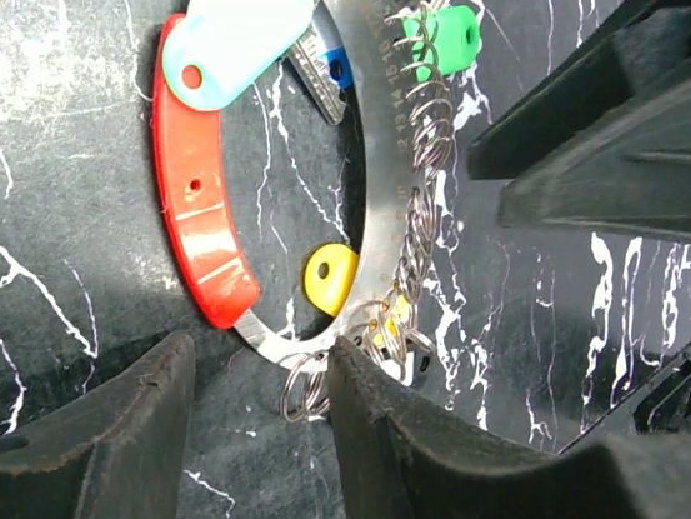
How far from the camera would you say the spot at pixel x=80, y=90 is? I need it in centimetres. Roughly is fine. Close to 12 cm.
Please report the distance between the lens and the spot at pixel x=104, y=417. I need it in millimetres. Approximately 81 mm.
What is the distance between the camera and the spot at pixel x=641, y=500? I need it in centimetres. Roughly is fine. 3 cm, roughly.
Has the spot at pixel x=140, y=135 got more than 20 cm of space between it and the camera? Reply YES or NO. NO
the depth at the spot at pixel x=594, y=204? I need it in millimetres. The depth is 167 mm.
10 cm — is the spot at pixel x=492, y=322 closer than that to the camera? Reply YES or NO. NO
